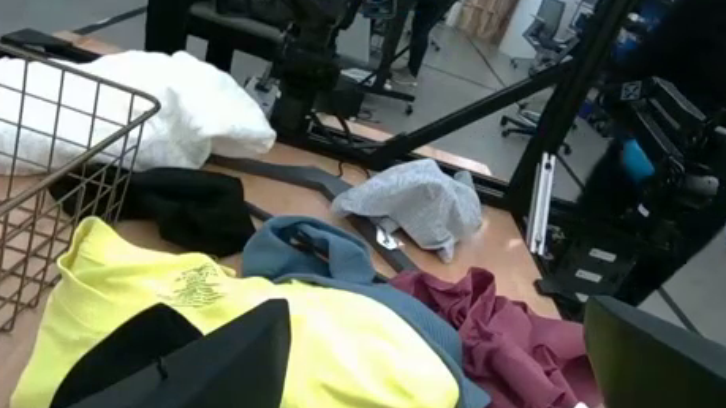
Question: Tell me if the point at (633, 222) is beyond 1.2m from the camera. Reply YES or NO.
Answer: NO

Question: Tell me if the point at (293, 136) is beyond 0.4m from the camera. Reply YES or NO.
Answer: YES

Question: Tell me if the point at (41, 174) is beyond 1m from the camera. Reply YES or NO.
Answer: NO

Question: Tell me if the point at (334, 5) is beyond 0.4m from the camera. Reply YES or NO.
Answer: YES

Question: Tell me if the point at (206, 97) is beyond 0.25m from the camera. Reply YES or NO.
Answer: YES

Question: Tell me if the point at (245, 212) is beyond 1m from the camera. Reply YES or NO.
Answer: NO

